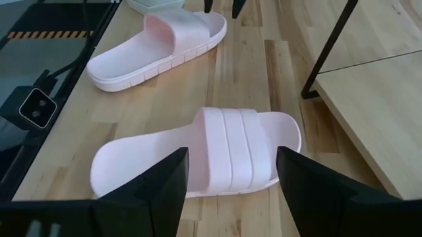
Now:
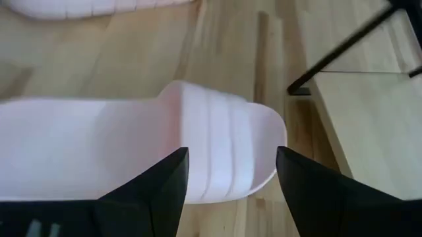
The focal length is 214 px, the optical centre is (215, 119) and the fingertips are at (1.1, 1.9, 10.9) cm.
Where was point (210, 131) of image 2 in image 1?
[228, 139]
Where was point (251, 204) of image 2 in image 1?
[281, 195]
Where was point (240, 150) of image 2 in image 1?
[255, 150]
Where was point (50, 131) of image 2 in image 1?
[130, 157]
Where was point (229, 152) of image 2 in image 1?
[246, 153]
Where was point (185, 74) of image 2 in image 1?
[212, 101]
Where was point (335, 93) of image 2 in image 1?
[340, 87]
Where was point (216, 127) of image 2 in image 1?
[233, 136]
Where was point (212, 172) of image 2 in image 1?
[234, 170]
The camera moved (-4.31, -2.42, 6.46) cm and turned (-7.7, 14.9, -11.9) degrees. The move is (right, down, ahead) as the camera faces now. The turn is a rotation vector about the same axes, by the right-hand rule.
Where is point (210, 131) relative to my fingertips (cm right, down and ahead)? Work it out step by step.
In image 1: (228, 139)
Lens distortion: small
With the camera's turn undone = (228, 139) rotated by (7.7, -14.9, 11.9) degrees = (171, 107)
Disparity in x = 171 - 210 = -39 px
Pixels from centre = 171 - 215 = -44 px
Depth = (focal length * move right - pixels from centre * move ahead) / disparity = (214 * (-4.31) - (-44) * 6.46) / (-39) = (-922.34 - (-284.24)) / (-39) = -638.1 / (-39) = 16.4 cm
Right of the camera = (x - centre x) * depth / focal length = (210 - 215) * 16.4 / 214 = -0.4 cm
Down from the camera = (y - centre y) * depth / focal length = (131 - 119) * 16.4 / 214 = 0.9 cm
Offset = (right, down, depth) - fingertips = (-0.4, 0.9, 16.4) - (1.1, 1.9, 10.9) = (-1.5, -1.0, 5.5) cm
Between the fingers? no
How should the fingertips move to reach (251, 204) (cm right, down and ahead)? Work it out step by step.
In image 1: (281, 195)
Lens distortion: small
With the camera's turn undone = (281, 195) rotated by (7.7, -14.9, 11.9) degrees = (210, 167)
Disparity in x = 210 - 251 = -41 px
Pixels from centre = 210 - 215 = -5 px
Depth = (focal length * move right - pixels from centre * move ahead) / disparity = (214 * (-4.31) - (-5) * 6.46) / (-41) = (-922.34 - (-32.3)) / (-41) = -890.04 / (-41) = 21.7 cm
Right of the camera = (x - centre x) * depth / focal length = (251 - 215) * 21.7 / 214 = 3.7 cm
Down from the camera = (y - centre y) * depth / focal length = (204 - 119) * 21.7 / 214 = 8.6 cm
Offset = (right, down, depth) - fingertips = (3.7, 8.6, 21.7) - (1.1, 1.9, 10.9) = (2.6, 6.7, 10.8) cm
Between the fingers? no
